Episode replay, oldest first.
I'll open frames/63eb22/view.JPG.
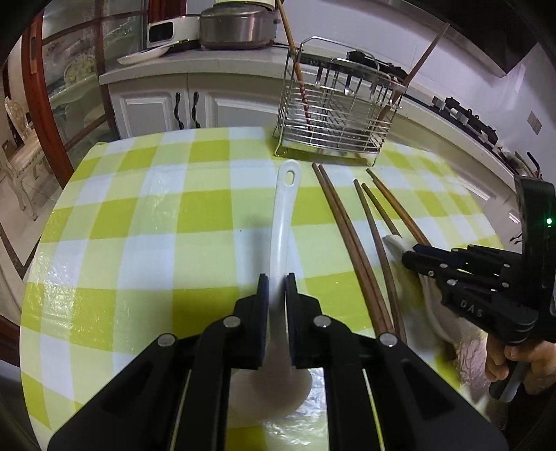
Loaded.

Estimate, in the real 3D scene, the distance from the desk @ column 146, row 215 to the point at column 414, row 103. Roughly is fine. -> about 569 mm
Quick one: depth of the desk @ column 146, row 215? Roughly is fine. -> about 198 mm
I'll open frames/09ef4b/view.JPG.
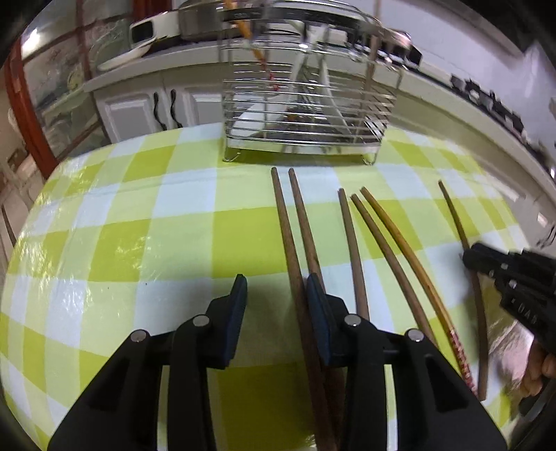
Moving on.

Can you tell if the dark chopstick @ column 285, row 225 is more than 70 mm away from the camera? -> yes
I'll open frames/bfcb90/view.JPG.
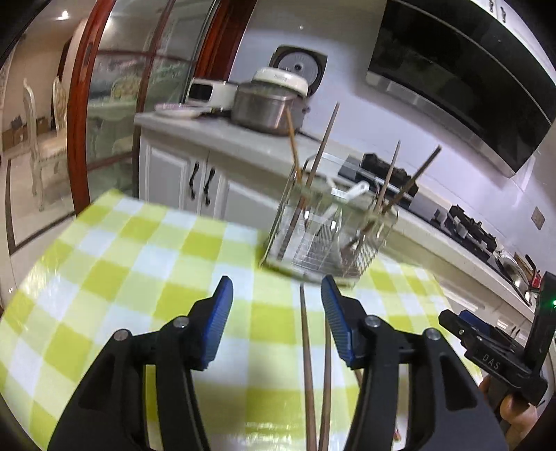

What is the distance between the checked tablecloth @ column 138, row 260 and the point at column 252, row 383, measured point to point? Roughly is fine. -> about 214 mm
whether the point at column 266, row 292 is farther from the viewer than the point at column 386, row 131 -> no
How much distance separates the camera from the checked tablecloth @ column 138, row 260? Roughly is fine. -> about 249 mm
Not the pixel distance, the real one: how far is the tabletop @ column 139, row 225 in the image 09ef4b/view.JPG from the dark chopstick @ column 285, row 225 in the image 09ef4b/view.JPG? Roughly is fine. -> about 122 mm
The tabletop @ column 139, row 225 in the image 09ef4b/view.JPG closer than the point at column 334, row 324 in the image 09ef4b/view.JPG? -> no
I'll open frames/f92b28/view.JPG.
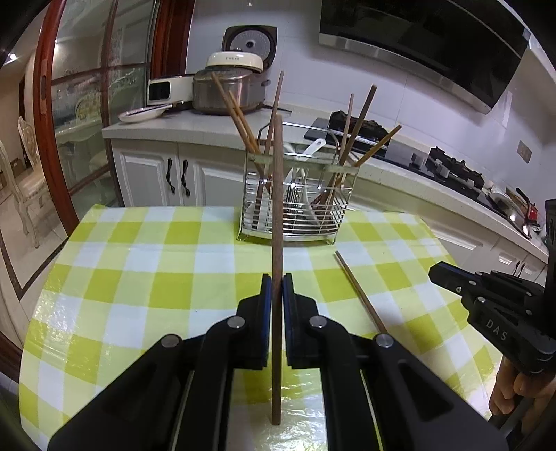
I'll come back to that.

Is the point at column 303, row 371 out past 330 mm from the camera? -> no
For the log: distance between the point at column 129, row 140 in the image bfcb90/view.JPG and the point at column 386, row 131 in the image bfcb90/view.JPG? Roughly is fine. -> about 1229 mm
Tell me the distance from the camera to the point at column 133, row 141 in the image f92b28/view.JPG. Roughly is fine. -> about 585 mm
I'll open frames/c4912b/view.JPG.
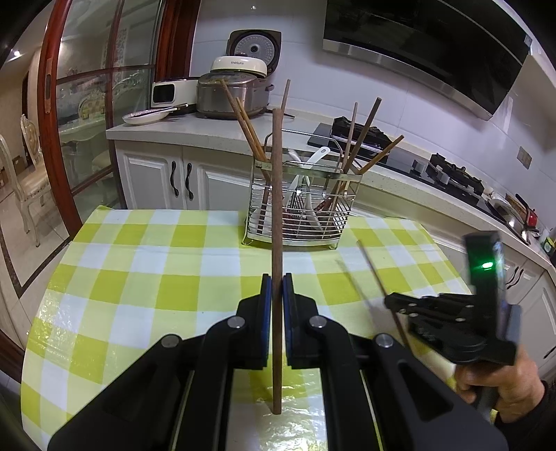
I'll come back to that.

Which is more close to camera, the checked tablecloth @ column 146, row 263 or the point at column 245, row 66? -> the checked tablecloth @ column 146, row 263
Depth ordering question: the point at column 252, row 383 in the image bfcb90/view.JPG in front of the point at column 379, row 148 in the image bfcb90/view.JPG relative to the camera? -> yes
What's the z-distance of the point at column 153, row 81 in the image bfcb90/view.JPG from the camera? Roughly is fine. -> about 710 mm
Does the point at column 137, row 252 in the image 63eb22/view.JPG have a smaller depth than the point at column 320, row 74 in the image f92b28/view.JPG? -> yes
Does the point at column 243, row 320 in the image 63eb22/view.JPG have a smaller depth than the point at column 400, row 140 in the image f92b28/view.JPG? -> yes
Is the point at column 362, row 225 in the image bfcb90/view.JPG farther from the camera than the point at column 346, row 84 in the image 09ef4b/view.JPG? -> no
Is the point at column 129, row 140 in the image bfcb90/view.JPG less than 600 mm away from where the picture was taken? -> no
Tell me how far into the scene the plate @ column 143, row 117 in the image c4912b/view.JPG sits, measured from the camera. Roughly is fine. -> about 587 mm
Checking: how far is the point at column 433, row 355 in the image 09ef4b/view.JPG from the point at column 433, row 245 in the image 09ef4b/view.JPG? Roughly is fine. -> about 134 mm
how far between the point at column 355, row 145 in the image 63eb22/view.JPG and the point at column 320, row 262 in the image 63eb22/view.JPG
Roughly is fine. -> about 178 mm
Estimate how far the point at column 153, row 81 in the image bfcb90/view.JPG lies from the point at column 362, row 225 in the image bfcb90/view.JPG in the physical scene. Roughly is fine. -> about 1086 mm
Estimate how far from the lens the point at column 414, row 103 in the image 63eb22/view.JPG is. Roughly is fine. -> about 367 mm
